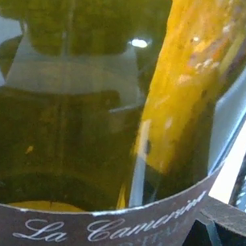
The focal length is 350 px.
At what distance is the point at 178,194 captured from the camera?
7.1 centimetres

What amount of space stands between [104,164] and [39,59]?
0.02m

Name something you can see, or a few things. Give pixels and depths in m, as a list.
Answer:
- bottle [60, 84]: 0.061 m

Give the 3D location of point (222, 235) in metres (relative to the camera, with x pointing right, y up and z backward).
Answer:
(0.021, -0.025, -0.082)

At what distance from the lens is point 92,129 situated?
6.5 centimetres

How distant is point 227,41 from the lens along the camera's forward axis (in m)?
0.07

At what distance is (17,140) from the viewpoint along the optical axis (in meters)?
0.06

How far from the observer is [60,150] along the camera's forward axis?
0.216 ft

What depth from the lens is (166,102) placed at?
6.5cm

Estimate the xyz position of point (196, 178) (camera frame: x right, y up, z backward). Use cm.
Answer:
(1.4, -1.1, -7.5)

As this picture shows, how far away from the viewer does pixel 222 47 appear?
0.07 m

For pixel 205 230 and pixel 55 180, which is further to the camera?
pixel 205 230

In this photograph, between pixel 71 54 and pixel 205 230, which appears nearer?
pixel 71 54

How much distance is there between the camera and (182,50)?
6.5 centimetres

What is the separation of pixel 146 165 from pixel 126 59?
0.02 metres
